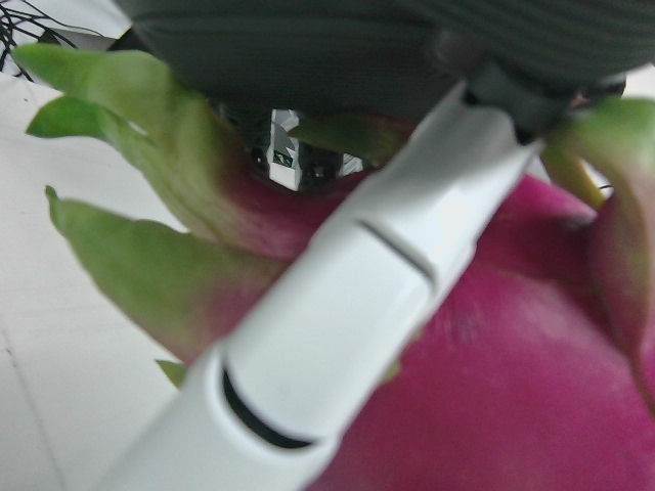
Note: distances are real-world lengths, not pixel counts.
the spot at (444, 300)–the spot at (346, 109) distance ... 1.7 inches.
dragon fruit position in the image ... (491, 389)
